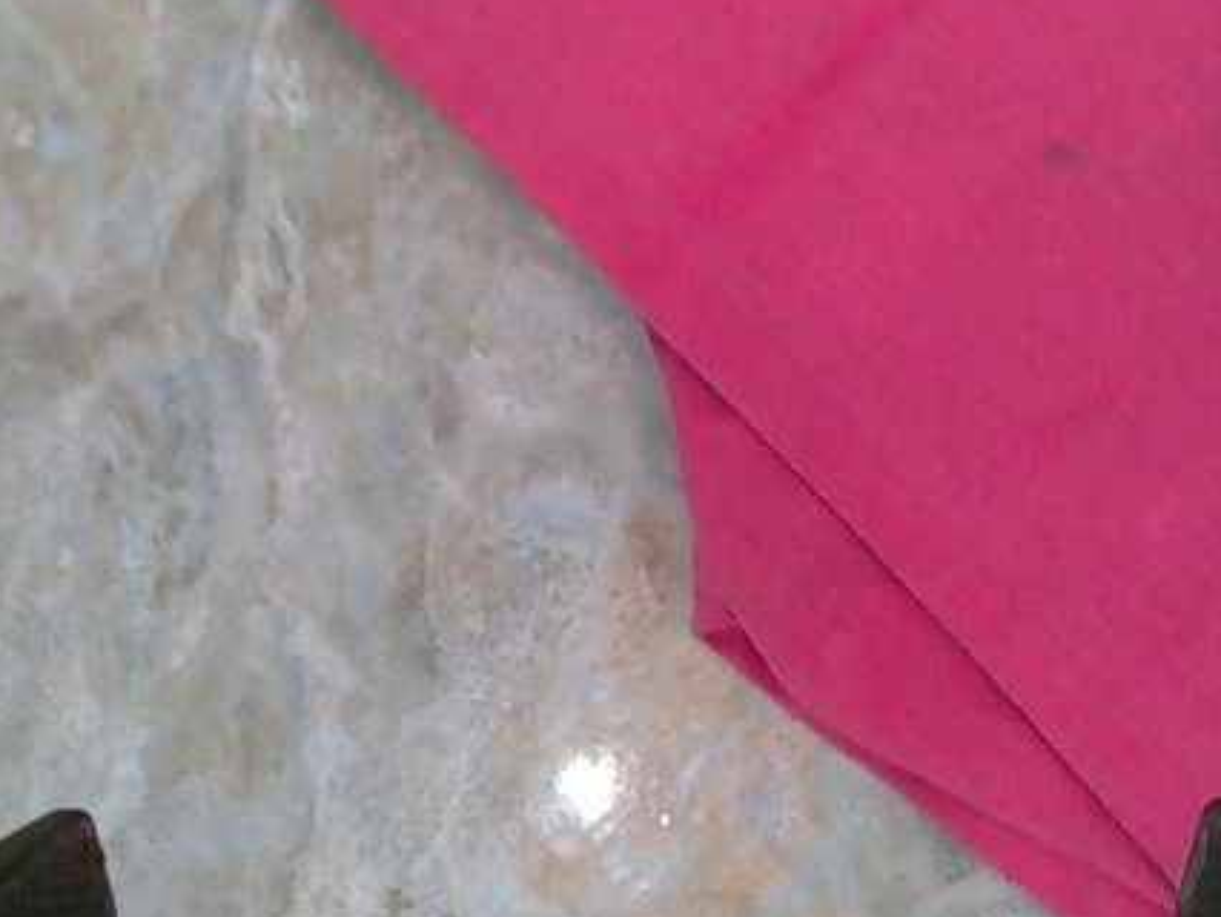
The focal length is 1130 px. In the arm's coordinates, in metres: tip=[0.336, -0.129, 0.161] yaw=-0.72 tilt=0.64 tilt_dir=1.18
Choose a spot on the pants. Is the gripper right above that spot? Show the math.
Pants: pixel (1145, 359)
Spot straight below the gripper: (813, 730)
Error right in the picture ≈ 0.070 m
Error up in the picture ≈ 0.075 m
Picture right, in the arm's axes = (cos(yaw), sin(yaw)) = (cos(-0.72), sin(-0.72)) = (0.752, -0.659)
Picture up, in the arm's axes = (-sin(yaw), cos(yaw)) = (0.659, 0.752)
Move = error right × picture right + error up × picture up = 0.070 × (0.752, -0.659) + 0.075 × (0.659, 0.752) = (0.102, 0.010) m
Goal = tip + move = (0.336, -0.129) + (0.102, 0.010) = (0.438, -0.119) m
Length of the move = √(0.102² + 0.010²) = 0.102 m
Lined up (within 0.02 m)? 0.102 ≥ 0.02, so no
